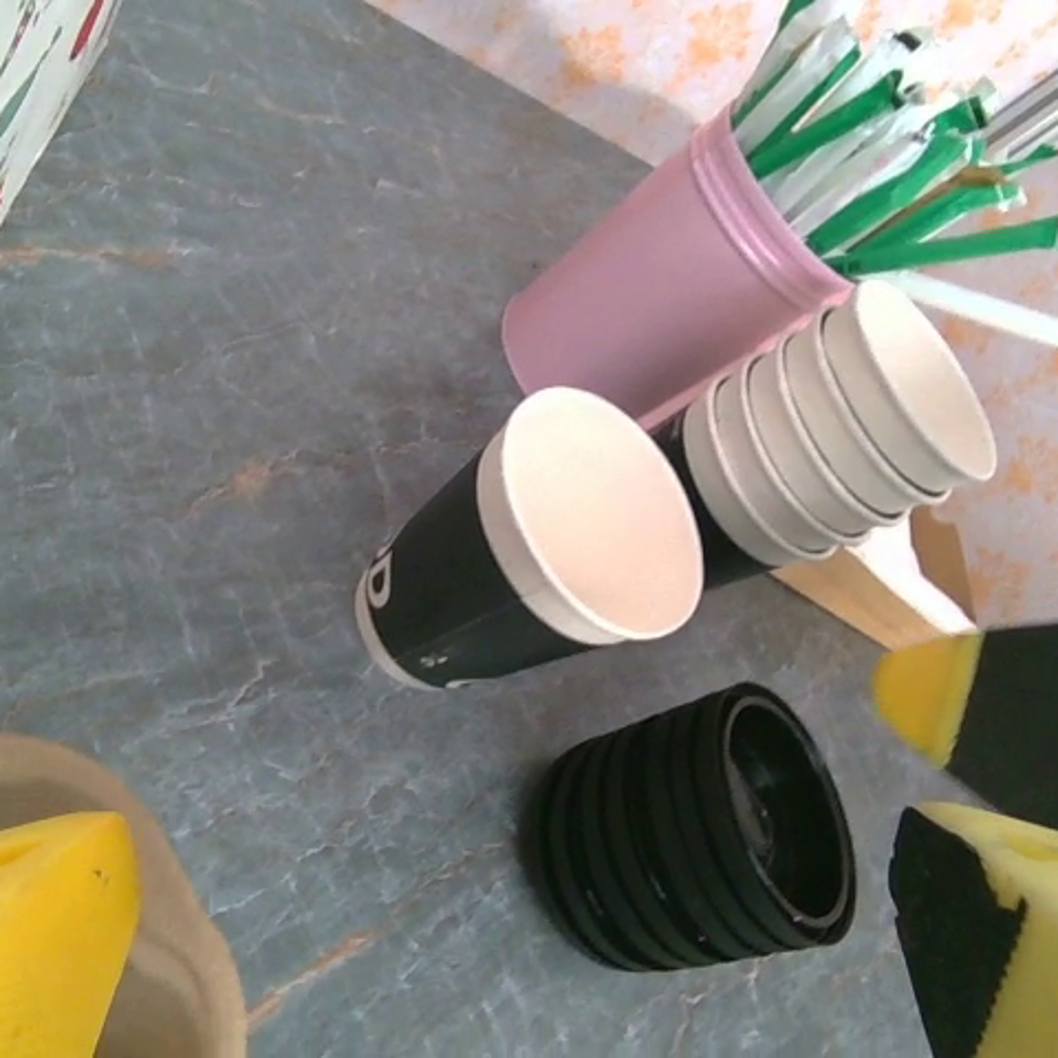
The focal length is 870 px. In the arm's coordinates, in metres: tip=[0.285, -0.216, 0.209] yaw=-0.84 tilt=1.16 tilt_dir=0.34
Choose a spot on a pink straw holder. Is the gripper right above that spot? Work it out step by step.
Pink straw holder: at (655, 287)
Going straight down, the gripper lands at: (18, 980)
Error right in the image ≈ 0.169 m
Error up in the image ≈ 0.284 m
Image right, in the arm's axes = (cos(yaw), sin(yaw)) = (cos(-0.84), sin(-0.84)) = (0.667, -0.745)
Image up, in the arm's axes = (-sin(yaw), cos(yaw)) = (0.745, 0.667)
Move = error right × image right + error up × image up = 0.169 × (0.667, -0.745) + 0.284 × (0.745, 0.667) = (0.324, 0.064) m
Target = tip + move = (0.285, -0.216) + (0.324, 0.064) = (0.609, -0.152) m
Distance to move = √(0.324² + 0.064²) = 0.330 m
Lined up (within 0.02 m)? 0.330 ≥ 0.02, so no
